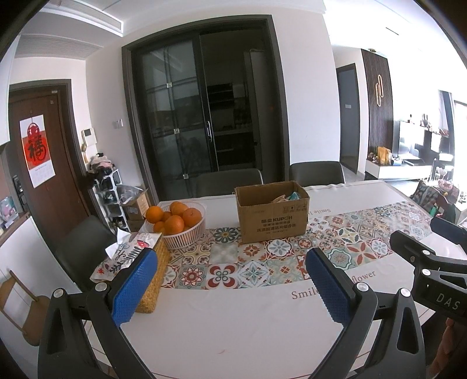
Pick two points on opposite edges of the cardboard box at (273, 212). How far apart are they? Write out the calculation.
Actual size ≈ 20.8 cm
Opposite edges: (270, 183), (277, 238)
Size in pixels = sqrt((277 - 270)^2 + (238 - 183)^2) = 55 px
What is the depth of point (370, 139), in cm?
221.9
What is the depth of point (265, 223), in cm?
57.2
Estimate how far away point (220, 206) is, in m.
0.866
